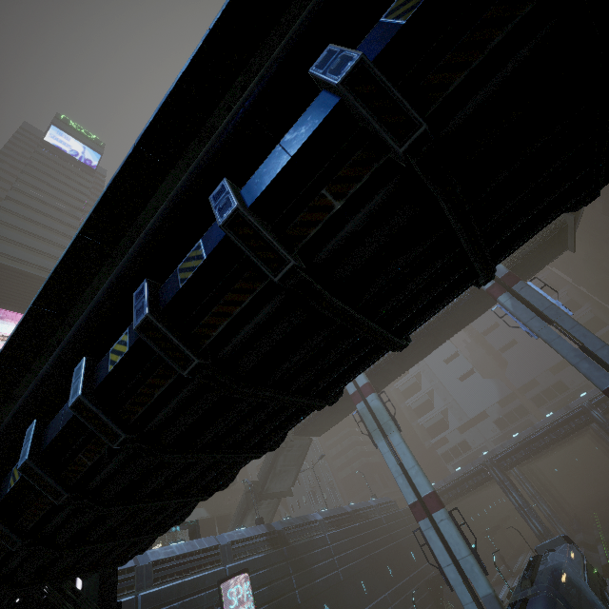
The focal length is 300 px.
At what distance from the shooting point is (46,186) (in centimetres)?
4791

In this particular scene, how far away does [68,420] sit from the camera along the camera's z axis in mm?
3523

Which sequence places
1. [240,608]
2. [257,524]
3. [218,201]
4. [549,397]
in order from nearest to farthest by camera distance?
[218,201] → [240,608] → [257,524] → [549,397]

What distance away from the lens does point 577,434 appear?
47.3 meters

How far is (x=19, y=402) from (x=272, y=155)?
486 cm

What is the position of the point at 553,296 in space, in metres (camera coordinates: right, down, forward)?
(62.06, -2.02, 75.94)

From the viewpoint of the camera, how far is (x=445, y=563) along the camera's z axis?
753 inches

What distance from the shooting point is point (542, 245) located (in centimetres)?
2377

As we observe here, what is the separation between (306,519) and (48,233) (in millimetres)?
48146

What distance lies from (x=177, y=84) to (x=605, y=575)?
4829cm

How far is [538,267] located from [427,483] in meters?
20.0

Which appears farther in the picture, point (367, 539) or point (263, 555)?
point (367, 539)

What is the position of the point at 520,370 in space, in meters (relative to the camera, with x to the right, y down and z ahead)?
(53.09, 16.29, 75.00)

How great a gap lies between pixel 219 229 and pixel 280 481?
3647cm

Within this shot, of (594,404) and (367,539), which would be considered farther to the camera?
(594,404)

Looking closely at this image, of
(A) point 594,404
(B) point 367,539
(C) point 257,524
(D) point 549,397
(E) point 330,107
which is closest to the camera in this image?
(E) point 330,107

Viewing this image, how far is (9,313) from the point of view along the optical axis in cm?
4978

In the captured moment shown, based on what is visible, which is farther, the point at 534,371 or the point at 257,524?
the point at 534,371

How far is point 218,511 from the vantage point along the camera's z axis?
44.1 metres

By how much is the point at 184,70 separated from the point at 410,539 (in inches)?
1988

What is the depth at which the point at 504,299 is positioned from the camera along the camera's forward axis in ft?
72.7

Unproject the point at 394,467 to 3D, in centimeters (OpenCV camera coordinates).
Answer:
(678, 1230, 2295)

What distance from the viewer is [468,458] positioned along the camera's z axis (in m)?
75.5
